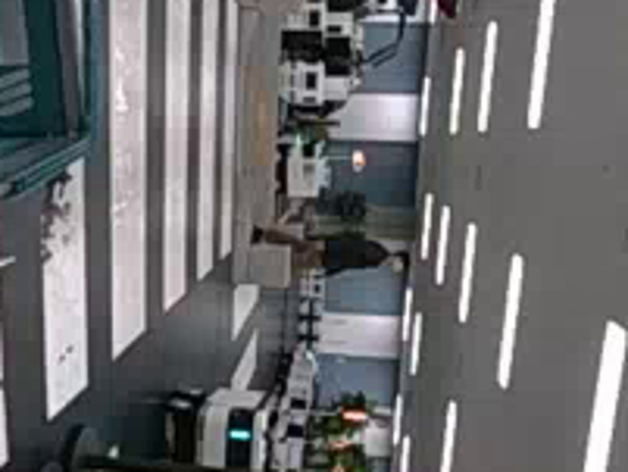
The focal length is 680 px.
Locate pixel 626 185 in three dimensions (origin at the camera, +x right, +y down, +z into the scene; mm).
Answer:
(1785, -278, 4201)

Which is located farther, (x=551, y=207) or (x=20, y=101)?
(x=551, y=207)

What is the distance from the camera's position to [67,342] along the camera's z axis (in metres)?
2.607

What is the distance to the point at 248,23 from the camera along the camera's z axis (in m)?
6.677

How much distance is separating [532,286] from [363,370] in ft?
20.451

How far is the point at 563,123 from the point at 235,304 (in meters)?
3.464

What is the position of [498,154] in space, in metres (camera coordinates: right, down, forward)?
(1.926, -0.850, 7.612)

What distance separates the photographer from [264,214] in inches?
286.89

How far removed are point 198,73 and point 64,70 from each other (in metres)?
4.449

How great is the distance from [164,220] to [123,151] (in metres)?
0.833

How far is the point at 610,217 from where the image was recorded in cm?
439.1

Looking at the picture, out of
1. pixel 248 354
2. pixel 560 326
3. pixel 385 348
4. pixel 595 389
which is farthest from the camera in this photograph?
pixel 385 348

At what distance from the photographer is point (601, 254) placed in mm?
4476

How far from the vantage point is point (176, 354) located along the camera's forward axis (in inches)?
176.53

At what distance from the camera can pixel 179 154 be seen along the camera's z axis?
4.286m

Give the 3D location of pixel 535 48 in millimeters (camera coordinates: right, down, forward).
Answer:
(1952, -1668, 6500)

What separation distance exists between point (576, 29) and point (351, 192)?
6.666 metres

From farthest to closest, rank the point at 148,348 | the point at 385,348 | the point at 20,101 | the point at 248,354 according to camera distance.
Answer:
the point at 385,348 → the point at 248,354 → the point at 148,348 → the point at 20,101

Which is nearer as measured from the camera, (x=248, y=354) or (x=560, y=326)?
(x=560, y=326)

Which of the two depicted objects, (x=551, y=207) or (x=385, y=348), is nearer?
(x=551, y=207)

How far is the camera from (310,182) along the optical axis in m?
9.358

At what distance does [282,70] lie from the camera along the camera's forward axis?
8868 mm
